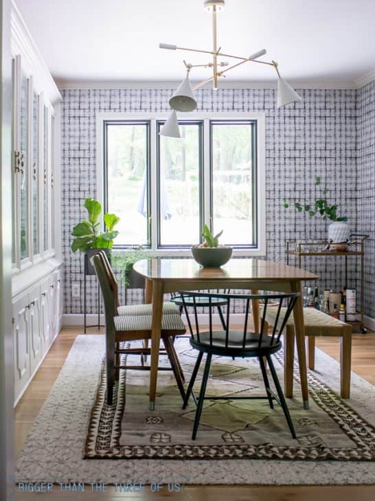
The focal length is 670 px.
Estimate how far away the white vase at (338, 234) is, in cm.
681.2
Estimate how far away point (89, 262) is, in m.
6.598
